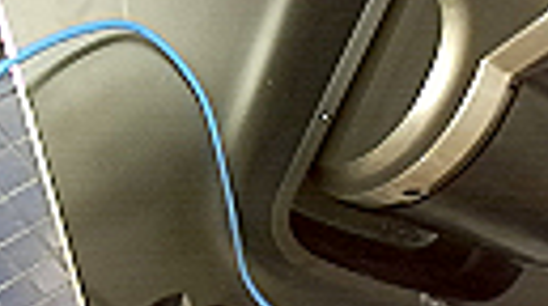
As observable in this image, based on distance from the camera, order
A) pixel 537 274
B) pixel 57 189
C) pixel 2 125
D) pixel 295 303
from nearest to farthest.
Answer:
pixel 57 189, pixel 295 303, pixel 537 274, pixel 2 125

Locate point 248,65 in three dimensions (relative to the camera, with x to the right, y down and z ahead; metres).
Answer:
(-0.015, -0.050, 0.220)

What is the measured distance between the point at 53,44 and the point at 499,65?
0.198 metres

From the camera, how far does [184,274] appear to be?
227 millimetres

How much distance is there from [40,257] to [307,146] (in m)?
0.509

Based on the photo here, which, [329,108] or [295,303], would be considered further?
[295,303]

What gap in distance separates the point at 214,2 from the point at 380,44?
0.091 metres

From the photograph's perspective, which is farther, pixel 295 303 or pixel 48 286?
pixel 48 286

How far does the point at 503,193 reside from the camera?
0.188m

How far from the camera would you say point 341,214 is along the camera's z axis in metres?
0.301

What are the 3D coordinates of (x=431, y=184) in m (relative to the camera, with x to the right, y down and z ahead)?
(0.070, 0.014, 0.178)

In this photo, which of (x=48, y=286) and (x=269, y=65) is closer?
(x=269, y=65)

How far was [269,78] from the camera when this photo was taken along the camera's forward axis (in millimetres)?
220

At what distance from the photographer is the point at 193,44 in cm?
20.9

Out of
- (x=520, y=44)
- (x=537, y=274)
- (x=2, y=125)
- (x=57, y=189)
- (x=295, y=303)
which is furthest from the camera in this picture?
(x=2, y=125)

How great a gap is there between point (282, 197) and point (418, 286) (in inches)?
5.06

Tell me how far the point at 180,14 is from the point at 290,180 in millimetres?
108

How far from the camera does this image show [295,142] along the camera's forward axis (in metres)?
0.207

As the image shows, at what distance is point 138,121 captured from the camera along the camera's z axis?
20.2 cm

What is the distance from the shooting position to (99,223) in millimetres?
204

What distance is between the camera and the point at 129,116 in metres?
0.201

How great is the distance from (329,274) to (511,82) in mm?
138

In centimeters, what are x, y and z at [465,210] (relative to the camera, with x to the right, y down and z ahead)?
(9.2, 2.8, 19.4)
